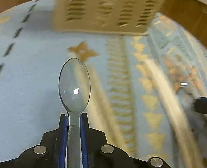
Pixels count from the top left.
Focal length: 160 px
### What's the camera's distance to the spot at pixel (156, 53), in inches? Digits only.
11.0

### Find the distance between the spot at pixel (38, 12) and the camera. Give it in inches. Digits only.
10.0

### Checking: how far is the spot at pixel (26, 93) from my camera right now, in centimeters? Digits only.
16.3

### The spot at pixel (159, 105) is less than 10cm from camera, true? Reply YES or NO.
NO

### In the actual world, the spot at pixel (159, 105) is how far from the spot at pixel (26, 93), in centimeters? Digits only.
17.3

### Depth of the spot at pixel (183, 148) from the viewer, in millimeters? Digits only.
182

